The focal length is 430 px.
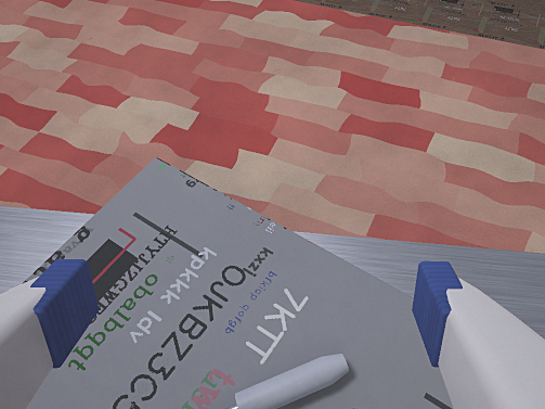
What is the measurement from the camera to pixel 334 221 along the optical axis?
0.220 m

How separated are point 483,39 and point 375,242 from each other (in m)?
0.177

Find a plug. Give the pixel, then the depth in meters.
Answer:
(282, 390), 0.141 meters

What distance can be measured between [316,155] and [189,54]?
131 millimetres

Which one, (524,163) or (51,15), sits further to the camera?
(51,15)

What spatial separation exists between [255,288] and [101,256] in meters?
0.070

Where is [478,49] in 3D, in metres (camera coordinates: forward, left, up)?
(0.279, -0.137, 0.103)

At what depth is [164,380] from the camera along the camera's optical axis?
159mm

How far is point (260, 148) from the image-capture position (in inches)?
10.05

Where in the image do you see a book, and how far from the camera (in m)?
[209, 340], 0.164 m

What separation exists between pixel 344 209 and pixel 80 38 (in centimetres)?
24.7

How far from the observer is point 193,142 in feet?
0.869

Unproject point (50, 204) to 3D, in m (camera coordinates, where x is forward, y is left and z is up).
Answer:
(0.253, 0.122, 0.000)

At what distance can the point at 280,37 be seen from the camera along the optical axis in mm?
312

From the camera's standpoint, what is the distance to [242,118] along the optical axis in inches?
10.67

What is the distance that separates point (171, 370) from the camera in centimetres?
16.0

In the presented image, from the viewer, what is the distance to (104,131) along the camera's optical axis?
28.0 centimetres
